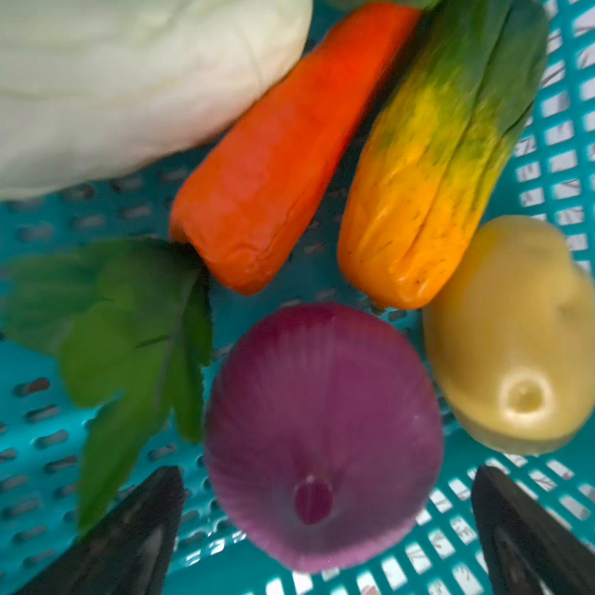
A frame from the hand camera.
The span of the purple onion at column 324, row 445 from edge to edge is seven centimetres.
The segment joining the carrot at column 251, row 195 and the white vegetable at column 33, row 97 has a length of five centimetres.
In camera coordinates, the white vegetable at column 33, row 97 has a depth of seven centimetres.
